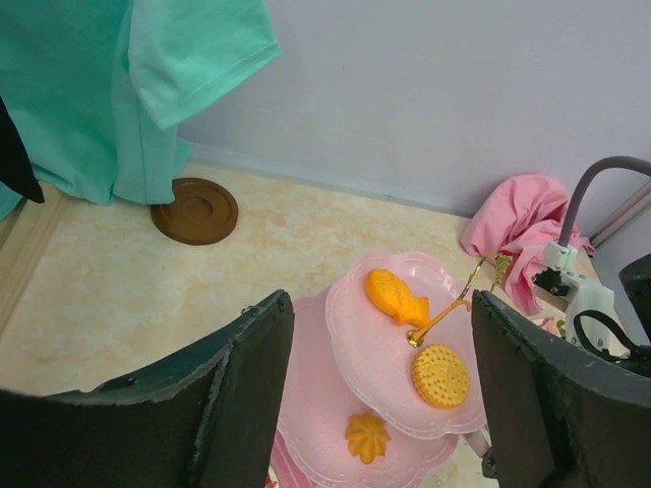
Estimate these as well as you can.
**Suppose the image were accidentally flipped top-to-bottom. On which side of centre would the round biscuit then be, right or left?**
right

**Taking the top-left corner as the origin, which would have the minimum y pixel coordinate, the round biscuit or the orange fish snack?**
the orange fish snack

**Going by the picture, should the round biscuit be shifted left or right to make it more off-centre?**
right

